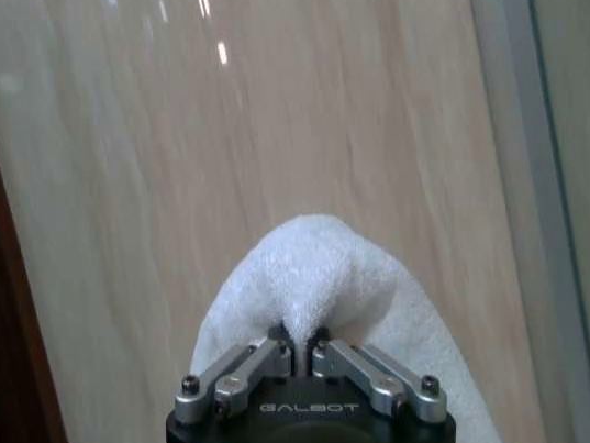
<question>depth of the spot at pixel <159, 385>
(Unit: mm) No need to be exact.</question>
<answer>That's 281mm.</answer>
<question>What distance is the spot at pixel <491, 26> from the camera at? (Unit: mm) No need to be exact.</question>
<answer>252mm or so.</answer>
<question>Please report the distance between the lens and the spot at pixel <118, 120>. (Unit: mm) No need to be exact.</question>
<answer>Maybe 267mm.</answer>
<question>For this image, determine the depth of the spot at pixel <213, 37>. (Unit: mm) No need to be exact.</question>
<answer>Roughly 262mm from the viewpoint.</answer>
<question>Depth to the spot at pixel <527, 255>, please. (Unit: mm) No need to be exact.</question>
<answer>Approximately 262mm.</answer>
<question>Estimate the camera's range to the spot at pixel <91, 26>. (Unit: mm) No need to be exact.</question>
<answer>Approximately 263mm.</answer>
